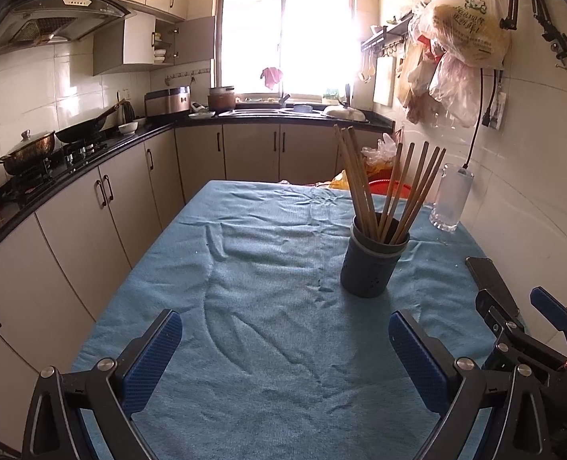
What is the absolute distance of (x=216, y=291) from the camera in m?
0.336

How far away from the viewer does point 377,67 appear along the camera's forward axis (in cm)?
143.9

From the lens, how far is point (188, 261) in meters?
0.386

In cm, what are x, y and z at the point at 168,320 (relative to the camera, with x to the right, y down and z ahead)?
(-5.4, 4.2, 10.0)

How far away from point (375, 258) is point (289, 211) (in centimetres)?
27.7

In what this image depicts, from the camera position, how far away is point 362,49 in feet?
4.766

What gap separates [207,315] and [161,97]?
1.610 metres

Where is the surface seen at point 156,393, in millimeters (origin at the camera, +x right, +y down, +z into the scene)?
(-140, 177, 198)

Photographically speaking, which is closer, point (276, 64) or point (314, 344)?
point (314, 344)

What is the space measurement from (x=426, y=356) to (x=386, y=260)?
23.2cm

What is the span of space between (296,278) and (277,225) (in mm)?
153

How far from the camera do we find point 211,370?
23.4 centimetres

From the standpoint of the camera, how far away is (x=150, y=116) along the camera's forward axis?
140.2 centimetres

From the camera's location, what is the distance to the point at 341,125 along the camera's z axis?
140.3 centimetres

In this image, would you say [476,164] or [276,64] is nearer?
[476,164]

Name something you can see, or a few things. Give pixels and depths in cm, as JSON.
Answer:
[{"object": "blue tablecloth", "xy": [272, 278], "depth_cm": 36.7}, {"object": "dark blue-grey utensil holder", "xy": [372, 263], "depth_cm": 30.1}]

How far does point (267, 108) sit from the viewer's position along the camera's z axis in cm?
179.5

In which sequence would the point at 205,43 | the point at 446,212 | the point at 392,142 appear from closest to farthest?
the point at 446,212 < the point at 392,142 < the point at 205,43
